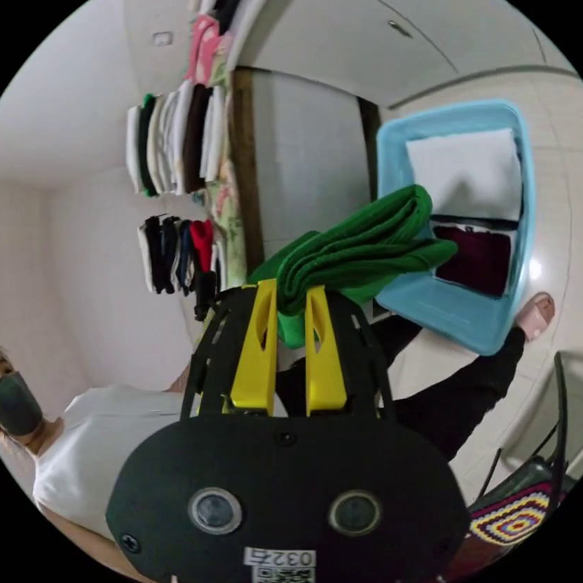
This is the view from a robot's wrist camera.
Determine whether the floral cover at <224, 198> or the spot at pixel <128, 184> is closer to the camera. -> From the camera's viewpoint, the closer of the floral cover at <224, 198> and the spot at pixel <128, 184> is the floral cover at <224, 198>.
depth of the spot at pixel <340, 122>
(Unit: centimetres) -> The estimated depth of the spot at pixel <340, 122> from the camera is 49.7cm.
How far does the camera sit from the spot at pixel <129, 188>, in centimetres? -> Measured from the camera, the spot at pixel <129, 188> is 128.3cm away.
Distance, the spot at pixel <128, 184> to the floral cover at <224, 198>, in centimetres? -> In the real scene, the spot at pixel <128, 184> and the floral cover at <224, 198> are separated by 170.8cm, point to point.
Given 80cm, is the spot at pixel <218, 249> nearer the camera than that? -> Yes
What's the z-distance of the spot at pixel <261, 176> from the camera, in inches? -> The camera sees the spot at pixel <261, 176> at a depth of 17.9in.
